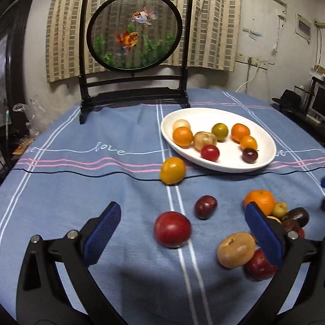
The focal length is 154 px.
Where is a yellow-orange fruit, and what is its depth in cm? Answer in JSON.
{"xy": [173, 170], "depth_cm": 22.5}
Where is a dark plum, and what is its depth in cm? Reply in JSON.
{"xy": [205, 207], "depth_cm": 18.3}
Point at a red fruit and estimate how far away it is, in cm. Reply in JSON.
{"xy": [172, 232], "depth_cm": 14.2}
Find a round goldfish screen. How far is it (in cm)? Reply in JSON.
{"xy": [133, 35], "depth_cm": 34.2}
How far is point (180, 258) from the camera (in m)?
0.15
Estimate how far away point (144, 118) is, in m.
0.41
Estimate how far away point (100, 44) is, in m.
0.33
